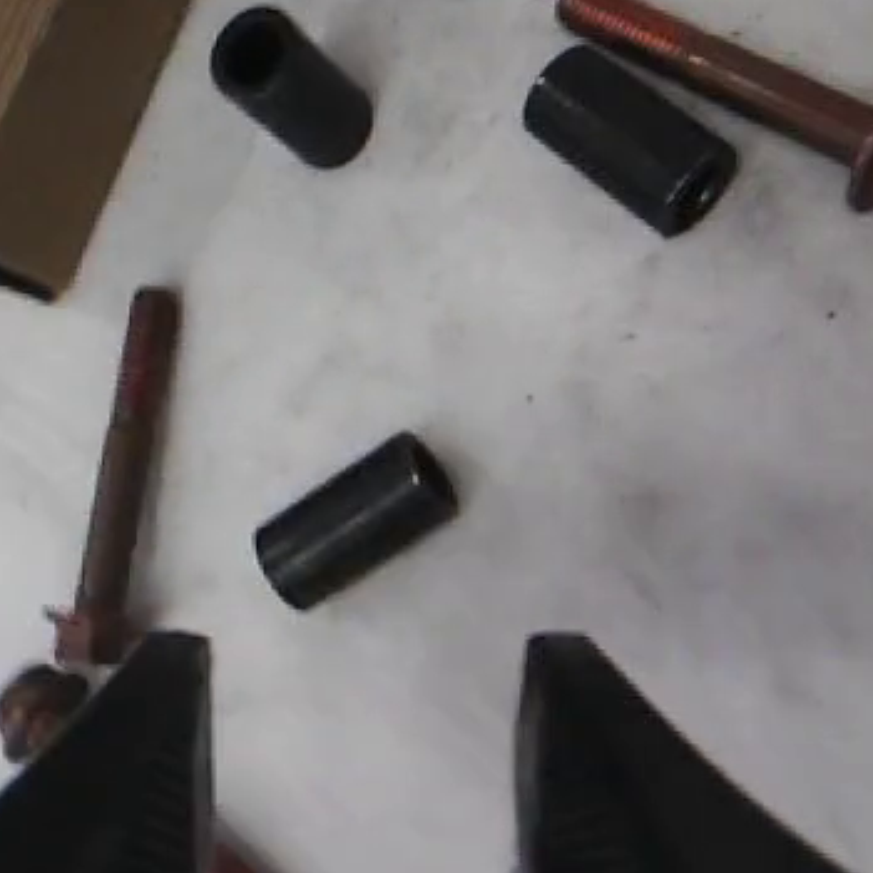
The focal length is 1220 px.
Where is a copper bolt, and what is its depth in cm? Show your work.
Position in the image: (93, 632)
Endpoints: (82, 661), (143, 290)
Apparent size = sqrt((143 - 82)^2 + (661 - 290)^2) = 376 px
Physical size: about 7.4 cm
Distance = focal length * physical size / apparent size = 1220 * 7.4 / 376 = 24.0 cm
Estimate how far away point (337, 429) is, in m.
0.233
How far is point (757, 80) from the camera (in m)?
0.202
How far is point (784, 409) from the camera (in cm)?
19.9
